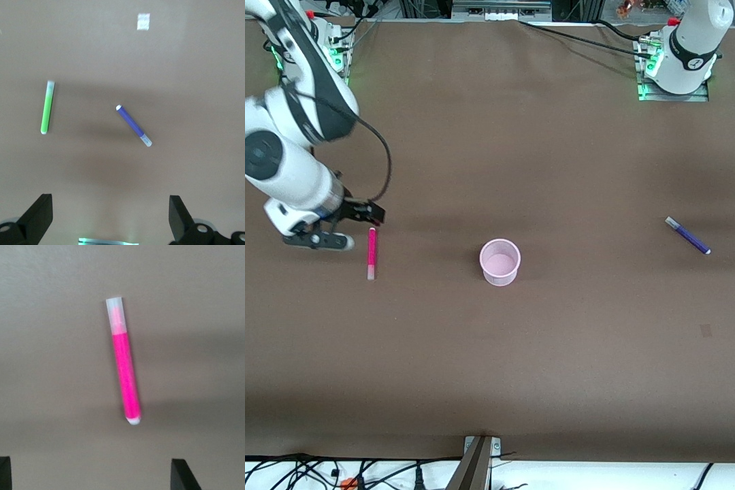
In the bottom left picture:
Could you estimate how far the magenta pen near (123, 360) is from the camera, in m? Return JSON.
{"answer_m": 0.272}

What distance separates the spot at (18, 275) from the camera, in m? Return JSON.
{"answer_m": 0.265}

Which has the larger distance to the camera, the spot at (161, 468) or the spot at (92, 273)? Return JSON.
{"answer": "spot at (161, 468)"}

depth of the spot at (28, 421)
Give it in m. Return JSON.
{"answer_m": 0.302}

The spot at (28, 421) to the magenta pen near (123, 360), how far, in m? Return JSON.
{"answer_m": 0.130}

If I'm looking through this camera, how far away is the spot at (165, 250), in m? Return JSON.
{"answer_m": 0.255}

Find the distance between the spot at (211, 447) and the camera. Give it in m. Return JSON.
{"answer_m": 0.302}

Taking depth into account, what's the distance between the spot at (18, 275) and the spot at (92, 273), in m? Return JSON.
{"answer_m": 0.074}

